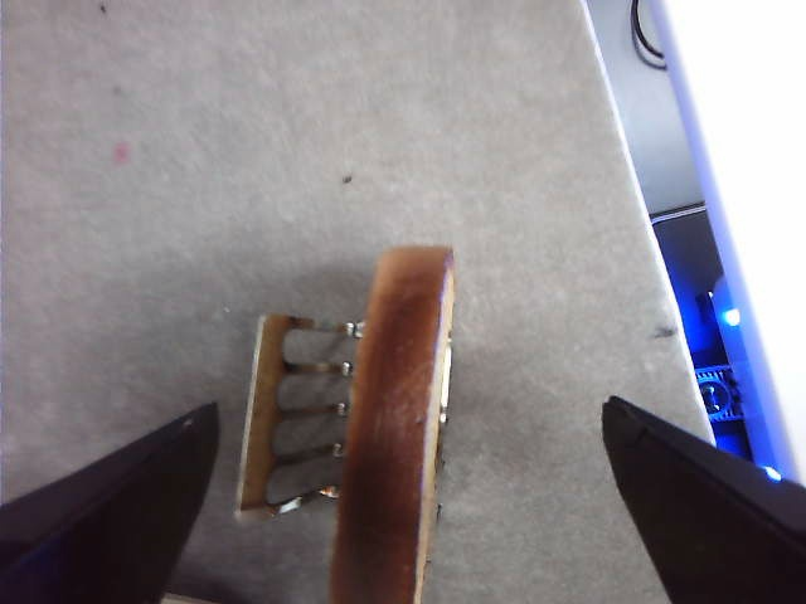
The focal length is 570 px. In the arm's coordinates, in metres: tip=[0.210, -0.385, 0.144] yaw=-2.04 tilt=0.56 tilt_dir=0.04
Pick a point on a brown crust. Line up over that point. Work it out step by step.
Brown crust: at (403, 315)
Spot straight below the gripper: (498, 397)
Gap right in the picture ≈ 0.000 m
Gap up in the picture ≈ 0.025 m
Picture right, in the arm's axes = (cos(yaw), sin(yaw)) = (cos(-2.04), sin(-2.04)) = (-0.452, -0.892)
Picture up, in the arm's axes = (-sin(yaw), cos(yaw)) = (0.892, -0.452)
Move = gap right * picture right + gap up * picture up = 0.000 * (-0.452, -0.892) + 0.025 * (0.892, -0.452) = (0.022, -0.011) m
Goal = tip + move = (0.210, -0.385) + (0.022, -0.011) = (0.232, -0.396) m
Length of the move = sqrt(0.022^2 + (-0.011)^2) = 0.025 m
Lined up already (within 0.02 m)? 0.025 >= 0.02, so no
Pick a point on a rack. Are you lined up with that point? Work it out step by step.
Rack: at (271, 415)
Spot straight below the gripper: (498, 397)
Gap right in the picture ≈ -0.083 m
Gap up in the picture ≈ -0.005 m
Picture right, in the arm's axes = (cos(yaw), sin(yaw)) = (cos(-2.04), sin(-2.04)) = (-0.452, -0.892)
Picture up, in the arm's axes = (-sin(yaw), cos(yaw)) = (0.892, -0.452)
Move = gap right * picture right + gap up * picture up = -0.083 * (-0.452, -0.892) + (-0.005) * (0.892, -0.452) = (0.033, 0.076) m
Goal = tip + move = (0.210, -0.385) + (0.033, 0.076) = (0.243, -0.309) m
Length of the move = sqrt(0.033^2 + 0.076^2) = 0.083 m
Lined up (within 0.02 m)? 0.083 >= 0.02, so no
